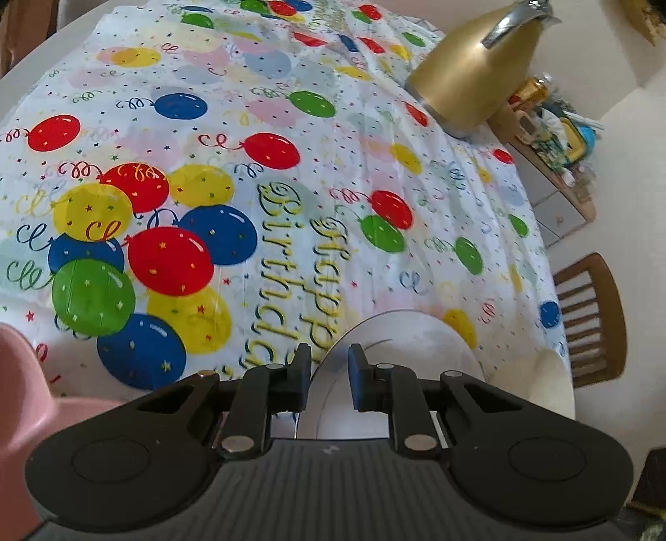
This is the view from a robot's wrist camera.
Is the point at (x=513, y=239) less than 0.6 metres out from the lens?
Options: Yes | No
Yes

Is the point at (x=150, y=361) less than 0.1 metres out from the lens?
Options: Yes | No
No

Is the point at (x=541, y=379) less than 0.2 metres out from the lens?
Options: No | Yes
No

